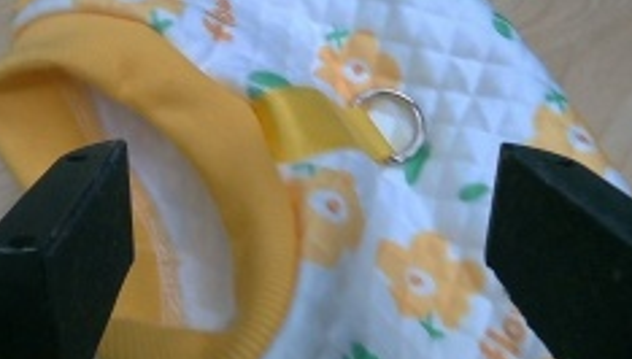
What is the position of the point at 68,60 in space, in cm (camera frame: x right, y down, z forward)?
(-6.1, -2.9, 13.9)

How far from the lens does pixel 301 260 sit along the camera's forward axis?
0.402 feet

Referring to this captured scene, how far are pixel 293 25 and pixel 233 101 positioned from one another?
53 millimetres

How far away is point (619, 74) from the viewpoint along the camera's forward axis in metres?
0.225

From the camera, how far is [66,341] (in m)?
0.070

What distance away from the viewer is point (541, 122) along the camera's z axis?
6.70 inches

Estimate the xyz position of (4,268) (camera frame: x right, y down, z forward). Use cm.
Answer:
(-3.5, 1.0, 6.3)

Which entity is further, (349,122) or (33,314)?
(349,122)

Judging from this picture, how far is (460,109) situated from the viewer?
0.178 meters

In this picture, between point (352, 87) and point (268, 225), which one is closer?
point (268, 225)

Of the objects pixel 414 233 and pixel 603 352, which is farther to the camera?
pixel 414 233

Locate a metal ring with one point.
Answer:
[390,125]

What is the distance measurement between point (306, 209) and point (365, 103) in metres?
0.063

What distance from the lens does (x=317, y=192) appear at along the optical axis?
13.4 centimetres

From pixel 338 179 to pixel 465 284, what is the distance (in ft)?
0.149

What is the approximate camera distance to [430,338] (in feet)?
0.481

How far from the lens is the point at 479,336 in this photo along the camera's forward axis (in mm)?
149
